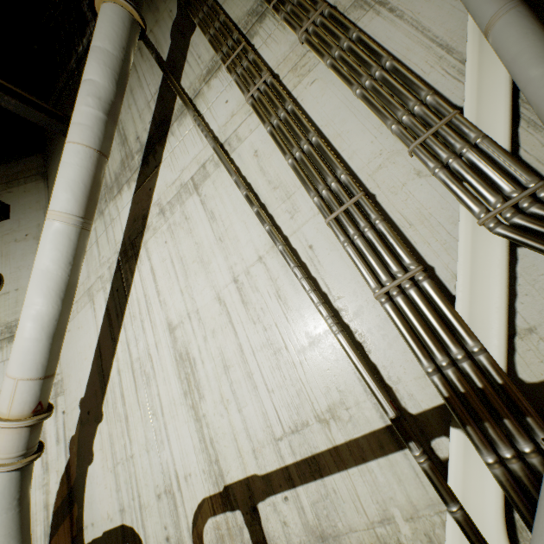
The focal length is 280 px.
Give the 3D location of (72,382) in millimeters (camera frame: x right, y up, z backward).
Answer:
(-3608, -1995, -5001)

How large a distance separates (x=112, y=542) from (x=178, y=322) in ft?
10.1

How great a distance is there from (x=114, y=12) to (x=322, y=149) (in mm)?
3535

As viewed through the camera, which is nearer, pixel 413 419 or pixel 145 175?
pixel 413 419

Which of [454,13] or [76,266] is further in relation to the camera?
[76,266]

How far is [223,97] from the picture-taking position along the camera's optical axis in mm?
4082

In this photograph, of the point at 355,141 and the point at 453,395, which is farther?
the point at 355,141

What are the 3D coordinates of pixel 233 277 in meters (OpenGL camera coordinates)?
(-0.47, -0.07, -3.36)

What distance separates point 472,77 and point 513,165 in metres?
0.87

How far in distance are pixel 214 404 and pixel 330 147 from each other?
3138 mm

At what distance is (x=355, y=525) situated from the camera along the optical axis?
7.24 feet

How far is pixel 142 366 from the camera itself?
4011 mm

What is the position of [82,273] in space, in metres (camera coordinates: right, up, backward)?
(-3.81, -0.03, -5.55)

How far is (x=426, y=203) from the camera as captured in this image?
7.66ft

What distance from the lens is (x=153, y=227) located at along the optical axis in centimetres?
447

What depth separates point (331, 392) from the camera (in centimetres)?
249

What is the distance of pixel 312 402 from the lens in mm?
2569

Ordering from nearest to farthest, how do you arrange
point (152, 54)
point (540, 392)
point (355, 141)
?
point (540, 392)
point (355, 141)
point (152, 54)

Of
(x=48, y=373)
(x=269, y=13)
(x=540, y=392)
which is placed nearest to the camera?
(x=540, y=392)

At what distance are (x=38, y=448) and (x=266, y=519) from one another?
3.21 metres

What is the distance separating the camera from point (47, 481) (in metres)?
4.48

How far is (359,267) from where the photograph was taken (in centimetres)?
240

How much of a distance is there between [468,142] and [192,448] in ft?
13.5
